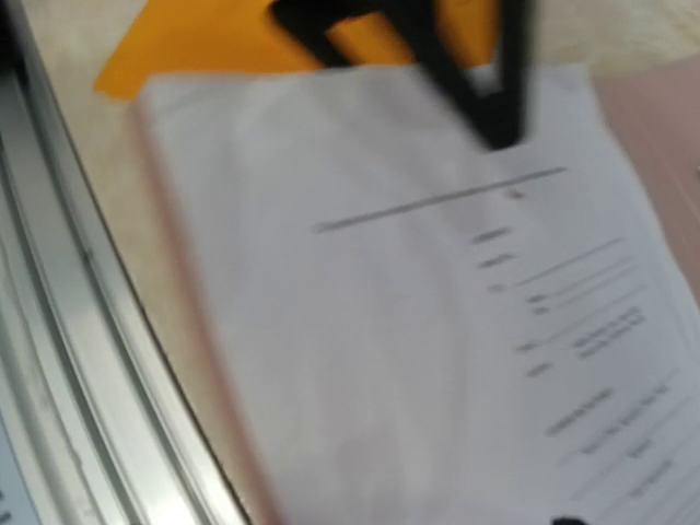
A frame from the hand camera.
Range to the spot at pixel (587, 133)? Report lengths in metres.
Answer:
I'd say 0.272 metres.
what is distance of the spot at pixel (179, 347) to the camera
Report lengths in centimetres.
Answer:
About 26.1 centimetres from the camera.
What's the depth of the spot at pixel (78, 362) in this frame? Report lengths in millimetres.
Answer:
About 260 millimetres.
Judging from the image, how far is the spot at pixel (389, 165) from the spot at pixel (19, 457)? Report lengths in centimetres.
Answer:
About 22.3 centimetres apart.
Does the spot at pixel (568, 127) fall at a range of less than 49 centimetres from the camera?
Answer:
Yes
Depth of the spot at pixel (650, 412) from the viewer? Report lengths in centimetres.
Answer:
About 22.2 centimetres.
